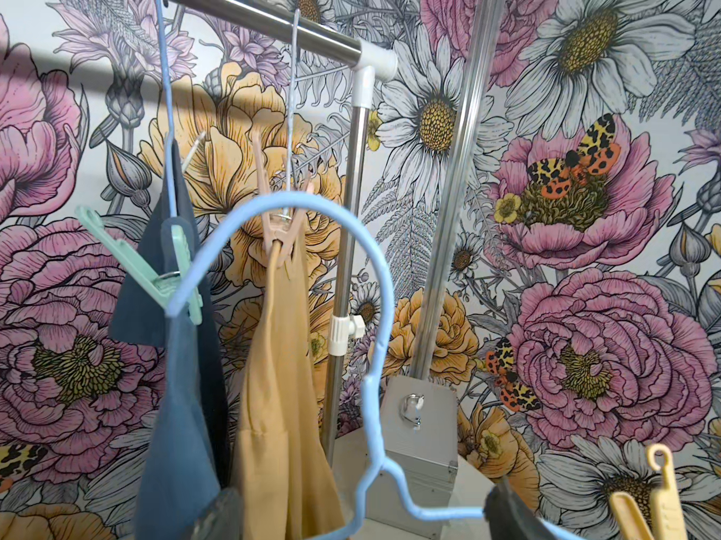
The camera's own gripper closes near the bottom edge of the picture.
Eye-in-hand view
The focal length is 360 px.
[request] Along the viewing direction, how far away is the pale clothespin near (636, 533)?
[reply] About 7.4 in.
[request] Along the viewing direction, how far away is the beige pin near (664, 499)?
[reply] About 6.8 in.
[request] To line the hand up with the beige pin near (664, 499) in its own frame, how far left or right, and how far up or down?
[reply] Right by 5.6 in and down by 2.7 in.
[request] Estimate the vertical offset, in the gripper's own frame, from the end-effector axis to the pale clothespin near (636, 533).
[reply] Down by 3.8 in.
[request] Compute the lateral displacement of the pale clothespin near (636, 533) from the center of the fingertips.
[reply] Right by 5.6 in.
